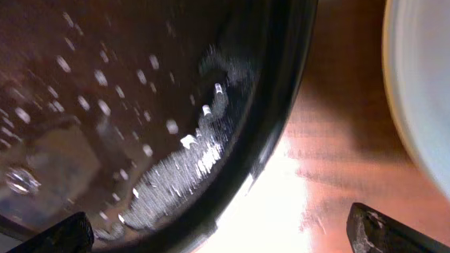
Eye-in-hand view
How far must I push the gripper forward so the fingertips line up with the pale plate located at (438, 88)? [cm] Answer in JSON. -> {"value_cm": 2.1}
What lateral correction lines the TCP up with the pale plate located at (438, 88)? [cm] Answer in JSON. Use signs: + is right. -> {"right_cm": 8.3}
on the wrist cam picture how far up or down is the pale plate located at (438, 88) from where the fingers aim
[cm] Answer in JSON. Use signs: + is up. -> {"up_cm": 4.8}
